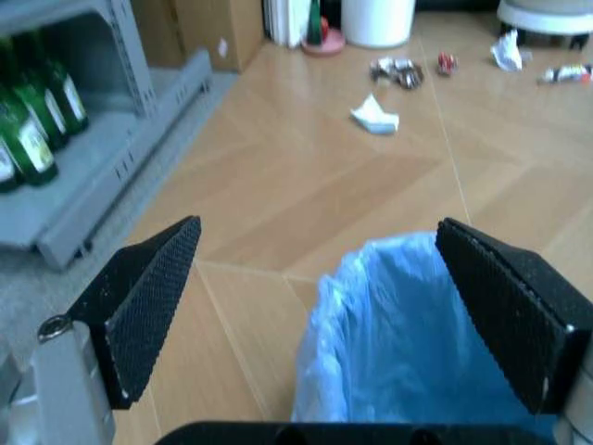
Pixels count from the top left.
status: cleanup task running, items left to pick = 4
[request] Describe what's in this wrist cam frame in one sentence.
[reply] Two black gripper fingers sit over a wood-look floor with scattered litter, a blue plastic liner in front and a grey metal shelf holding green bottles on the left.
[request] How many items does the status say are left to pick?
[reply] The status says 4 items are left to pick.
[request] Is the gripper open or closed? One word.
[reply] Open
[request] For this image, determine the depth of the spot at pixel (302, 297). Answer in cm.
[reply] About 57.7 cm.
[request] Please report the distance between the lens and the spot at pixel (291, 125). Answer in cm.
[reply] About 99.3 cm.
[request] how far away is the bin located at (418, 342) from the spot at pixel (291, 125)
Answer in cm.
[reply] About 73.7 cm.
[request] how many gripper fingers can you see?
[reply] Two fingers
